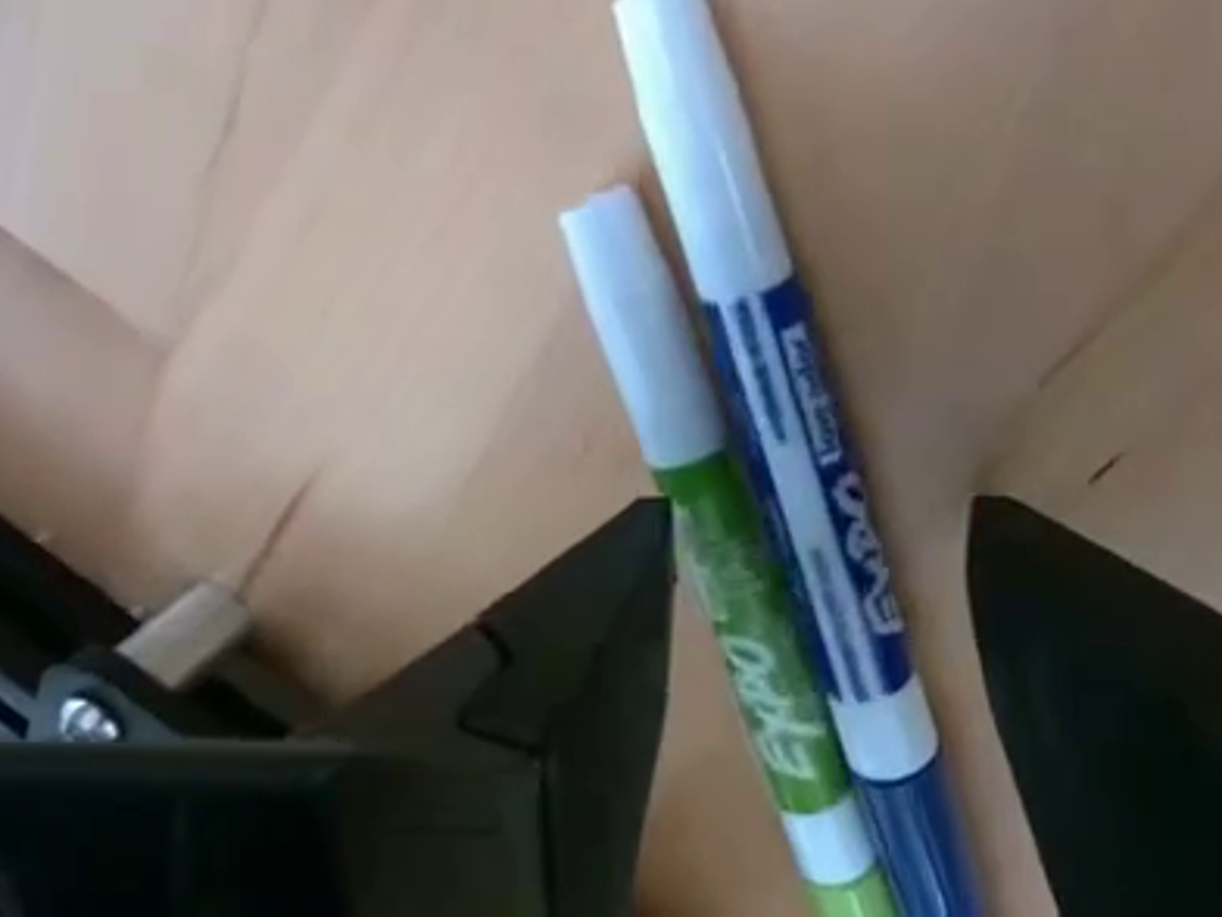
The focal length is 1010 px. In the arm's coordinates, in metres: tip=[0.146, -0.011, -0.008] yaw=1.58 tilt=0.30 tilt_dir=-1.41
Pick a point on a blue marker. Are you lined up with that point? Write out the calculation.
Blue marker: at (790, 513)
Going straight down, the gripper lands at: (795, 532)
Error right in the picture ≈ 0.000 m
Error up in the picture ≈ 0.003 m
Picture right, in the arm's axes = (cos(yaw), sin(yaw)) = (cos(1.58), sin(1.58)) = (-0.009, 1.000)
Picture up, in the arm's axes = (-sin(yaw), cos(yaw)) = (-1.000, -0.009)
Move = error right * picture right + error up * picture up = 0.000 * (-0.009, 1.000) + 0.003 * (-1.000, -0.009) = (-0.003, 0.000) m
Goal = tip + move = (0.146, -0.011) + (-0.003, 0.000) = (0.143, -0.011) m
Length of the move = sqrt((-0.003)^2 + 0.000^2) = 0.003 m
Lined up (within 0.02 m)? 0.003 < 0.02, so yes
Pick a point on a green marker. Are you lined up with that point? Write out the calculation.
Green marker: at (737, 612)
Going straight down, the gripper lands at: (795, 532)
Error right in the picture ≈ -0.006 m
Error up in the picture ≈ -0.012 m
Picture right, in the arm's axes = (cos(yaw), sin(yaw)) = (cos(1.58), sin(1.58)) = (-0.009, 1.000)
Picture up, in the arm's axes = (-sin(yaw), cos(yaw)) = (-1.000, -0.009)
Move = error right * picture right + error up * picture up = -0.006 * (-0.009, 1.000) + (-0.012) * (-1.000, -0.009) = (0.012, -0.006) m
Goal = tip + move = (0.146, -0.011) + (0.012, -0.006) = (0.158, -0.017) m
Length of the move = sqrt(0.012^2 + (-0.006)^2) = 0.013 m
Lined up (within 0.02 m)? 0.013 < 0.02, so yes
